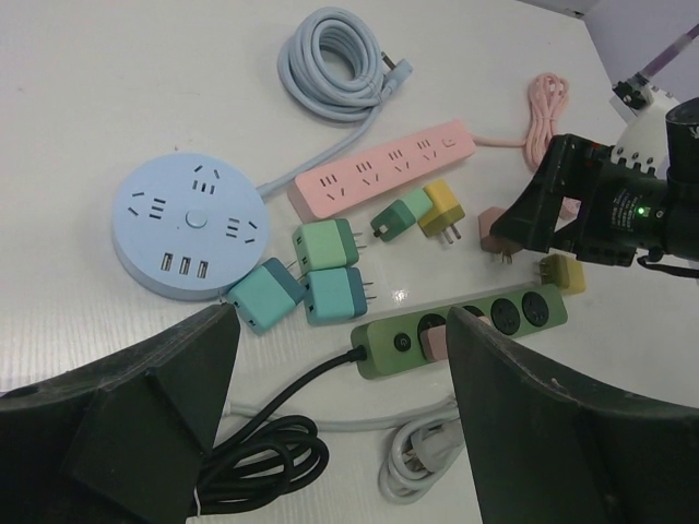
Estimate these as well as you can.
The depth offset of the pink power strip seen at (381, 175) relative to point (500, 358) is 30.7 cm.
From where the picture was taken, point (215, 88) is about 38.1 cm away.
From the viewpoint of this photo, the pinkish plug seen at (436, 343) is 34.8 cm away.
distance from the pinkish plug seen at (436, 343) to the pink power strip seen at (381, 175) is roughly 16.3 cm
The camera is separated from the green strip seen at (523, 329) by 42.3 cm.
The blue round hub seen at (192, 217) sits 30.6 cm from the camera.
The camera sees point (357, 289) at a depth of 35.3 cm.
Along the camera's viewing axis, point (208, 111) is 37.1 cm out.
